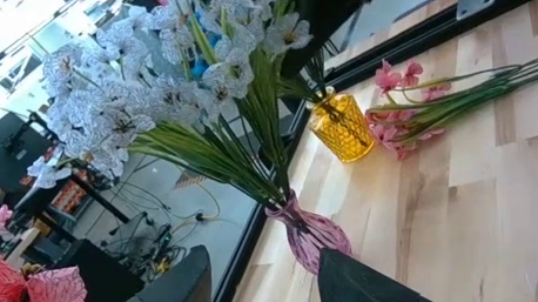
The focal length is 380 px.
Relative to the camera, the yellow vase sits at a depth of 52 cm.
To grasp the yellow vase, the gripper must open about 6 cm.
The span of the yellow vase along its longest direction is 9 cm.
